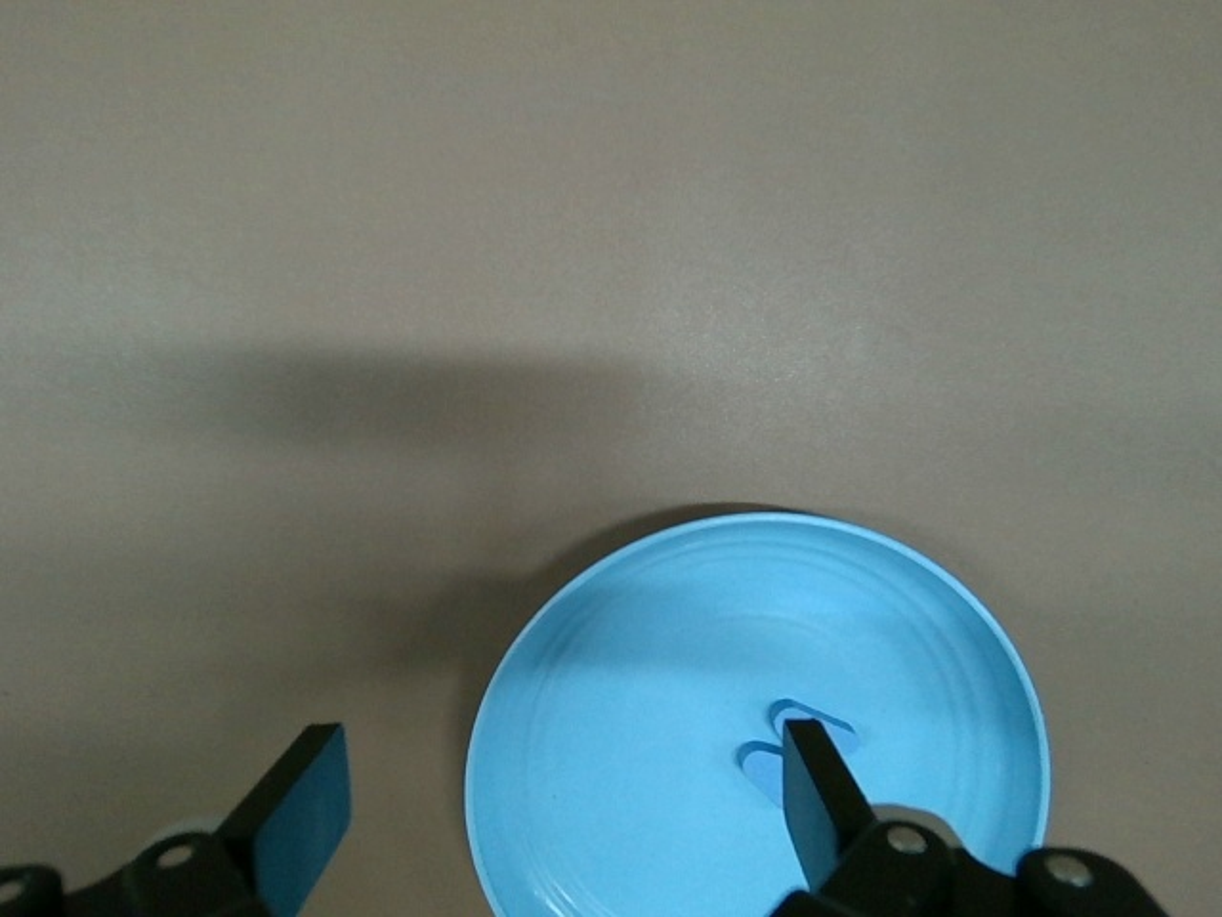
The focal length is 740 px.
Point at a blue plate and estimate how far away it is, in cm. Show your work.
Location: (621, 774)
Opposite edges: (467, 764), (1022, 665)
Size in the image = √((1022 - 467)² + (764 - 665)²) = 564 px
Physical size ≈ 18.6 cm
Distance = focal length · physical size / size in the image = 740 · 18.6 / 564 = 24.4 cm
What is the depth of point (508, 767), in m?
0.257
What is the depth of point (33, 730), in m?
0.267
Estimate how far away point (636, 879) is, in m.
0.270
